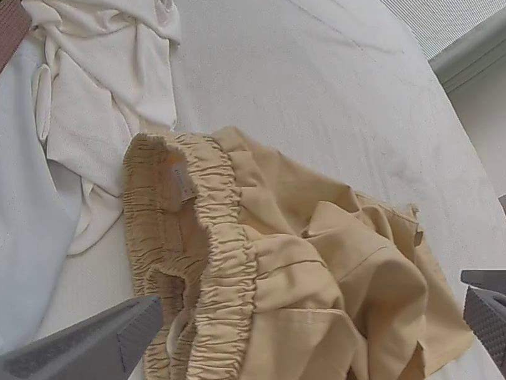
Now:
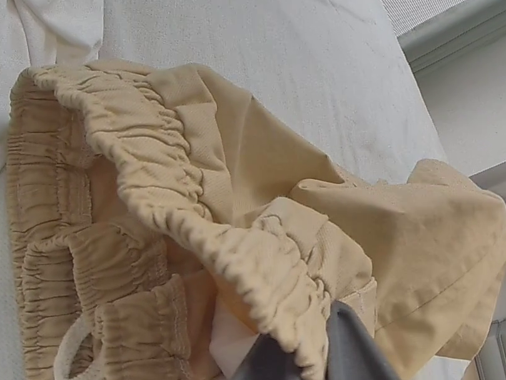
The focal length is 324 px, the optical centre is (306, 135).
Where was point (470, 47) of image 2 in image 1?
[502, 60]
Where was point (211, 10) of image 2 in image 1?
[252, 77]
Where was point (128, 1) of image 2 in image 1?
[188, 82]
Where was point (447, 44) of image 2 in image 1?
[479, 59]
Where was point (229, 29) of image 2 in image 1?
[267, 90]
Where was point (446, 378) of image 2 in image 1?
out of view
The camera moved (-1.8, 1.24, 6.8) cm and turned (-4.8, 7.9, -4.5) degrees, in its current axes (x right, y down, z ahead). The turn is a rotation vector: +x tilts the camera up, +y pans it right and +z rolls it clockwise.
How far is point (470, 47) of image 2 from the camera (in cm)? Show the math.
In image 1: (502, 60)
Lens distortion: too large to triangulate
Estimated depth ~ 196.7 cm
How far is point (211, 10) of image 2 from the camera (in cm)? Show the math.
In image 1: (252, 77)
Lens distortion: too large to triangulate
Estimated depth ~ 29.6 cm
